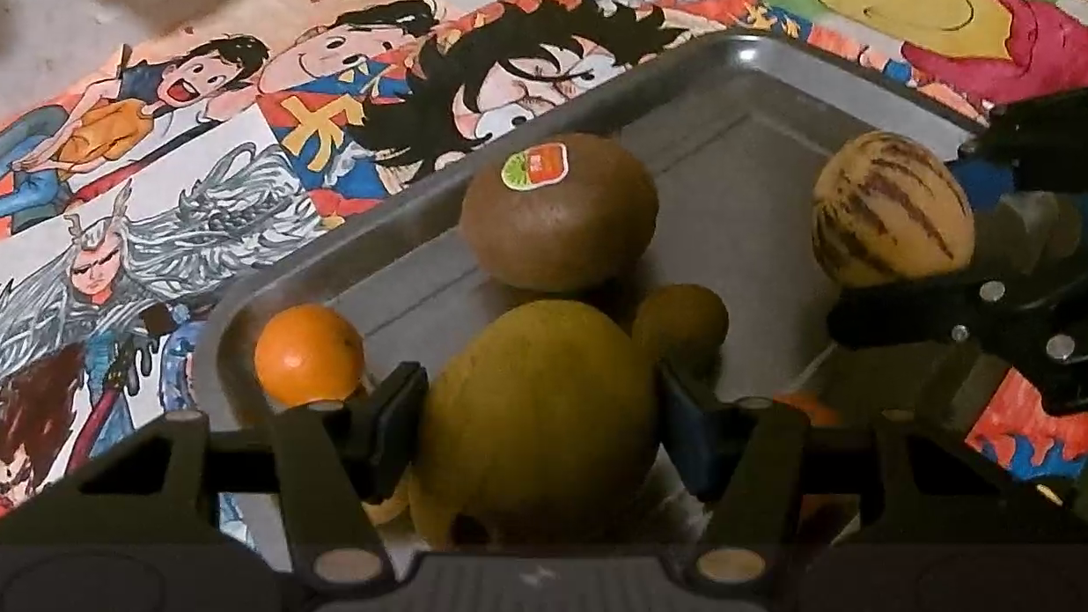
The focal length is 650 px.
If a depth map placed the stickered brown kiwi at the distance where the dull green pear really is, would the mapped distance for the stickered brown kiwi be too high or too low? Too low
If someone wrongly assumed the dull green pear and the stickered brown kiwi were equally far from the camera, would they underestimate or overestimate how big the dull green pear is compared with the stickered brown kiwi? Overestimate
